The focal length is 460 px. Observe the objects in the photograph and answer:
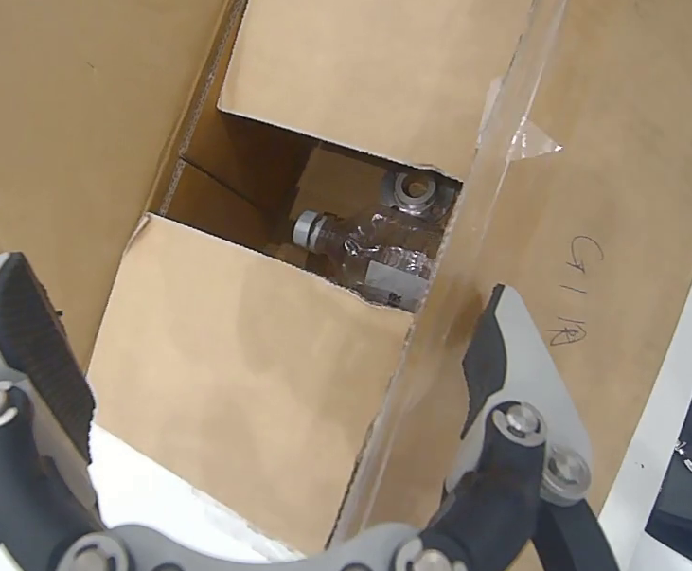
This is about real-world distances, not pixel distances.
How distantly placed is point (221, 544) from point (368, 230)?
0.29 metres

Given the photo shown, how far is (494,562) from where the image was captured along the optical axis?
6.8cm

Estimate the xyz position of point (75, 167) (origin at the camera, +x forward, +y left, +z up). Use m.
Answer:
(0.198, 0.130, 0.057)

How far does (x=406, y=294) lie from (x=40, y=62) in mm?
242

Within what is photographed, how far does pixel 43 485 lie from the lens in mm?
64

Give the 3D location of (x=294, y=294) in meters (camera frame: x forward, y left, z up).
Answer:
(0.214, 0.024, -0.004)

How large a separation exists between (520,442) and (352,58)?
8.01 inches

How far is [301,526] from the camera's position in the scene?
0.673 feet

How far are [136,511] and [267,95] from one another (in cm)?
37.9

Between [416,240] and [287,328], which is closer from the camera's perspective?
[287,328]

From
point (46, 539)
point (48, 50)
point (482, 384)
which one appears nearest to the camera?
point (46, 539)

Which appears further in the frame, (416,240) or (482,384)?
(416,240)

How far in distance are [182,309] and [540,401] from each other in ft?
0.57

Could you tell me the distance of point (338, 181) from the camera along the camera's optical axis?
0.38 m

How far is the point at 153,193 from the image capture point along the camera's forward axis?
8.80 inches

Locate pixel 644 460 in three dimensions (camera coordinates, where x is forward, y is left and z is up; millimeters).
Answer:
(332, -199, -117)

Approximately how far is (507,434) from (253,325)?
150 mm

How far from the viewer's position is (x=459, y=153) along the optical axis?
22.2cm

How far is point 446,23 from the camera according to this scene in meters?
0.22

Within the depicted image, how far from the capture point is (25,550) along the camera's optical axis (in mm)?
57

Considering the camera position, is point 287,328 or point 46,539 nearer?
point 46,539

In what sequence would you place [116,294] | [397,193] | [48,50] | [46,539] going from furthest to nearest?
[397,193]
[116,294]
[48,50]
[46,539]

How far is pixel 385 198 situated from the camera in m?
0.36
